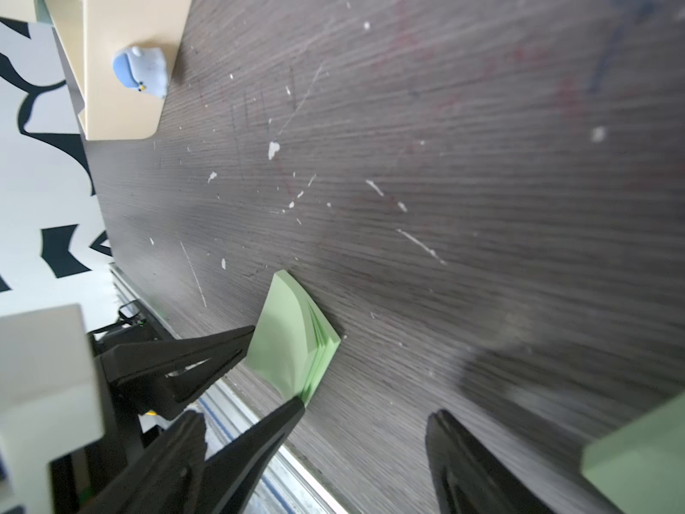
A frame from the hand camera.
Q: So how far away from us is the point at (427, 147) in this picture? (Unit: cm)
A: 9.7
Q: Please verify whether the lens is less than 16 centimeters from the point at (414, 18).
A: yes
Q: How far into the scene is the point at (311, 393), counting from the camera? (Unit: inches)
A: 6.3
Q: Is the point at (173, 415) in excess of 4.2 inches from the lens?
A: yes
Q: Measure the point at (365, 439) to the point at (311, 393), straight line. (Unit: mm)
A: 36
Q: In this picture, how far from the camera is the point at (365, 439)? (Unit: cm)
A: 15.4
